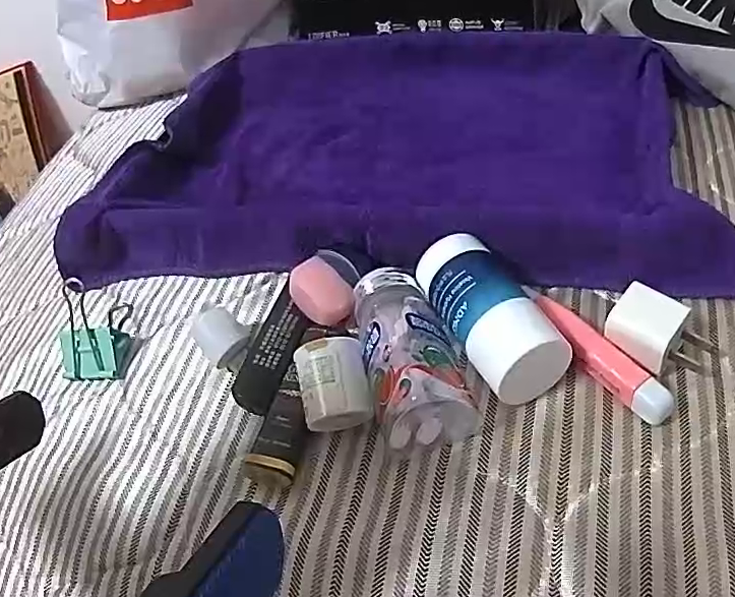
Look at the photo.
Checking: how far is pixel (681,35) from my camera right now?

338mm

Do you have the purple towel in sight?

Yes

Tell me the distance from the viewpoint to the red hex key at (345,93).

No red hex key visible

